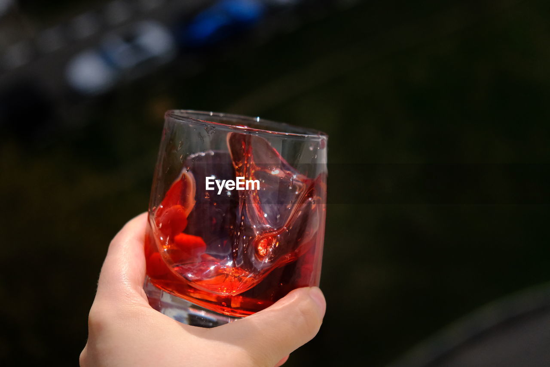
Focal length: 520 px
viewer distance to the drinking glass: 22 centimetres
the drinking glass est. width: 8 centimetres
